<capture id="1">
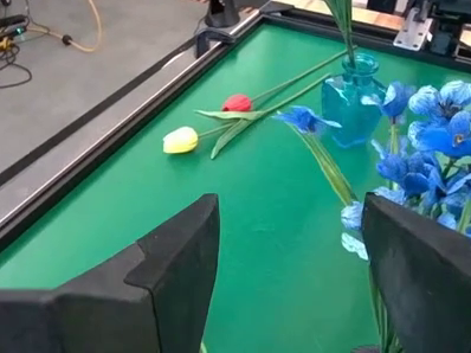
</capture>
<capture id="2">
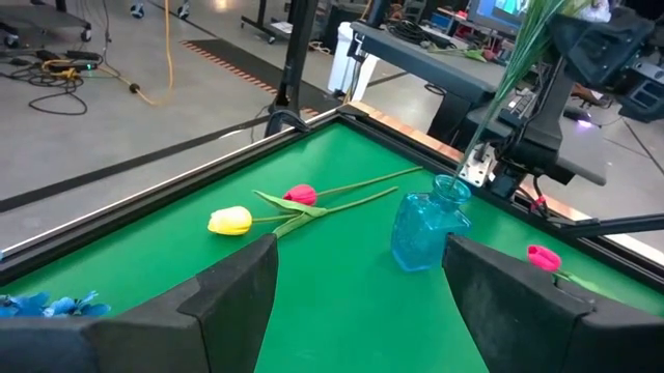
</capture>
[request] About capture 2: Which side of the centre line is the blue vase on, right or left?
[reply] right
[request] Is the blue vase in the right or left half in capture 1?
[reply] right
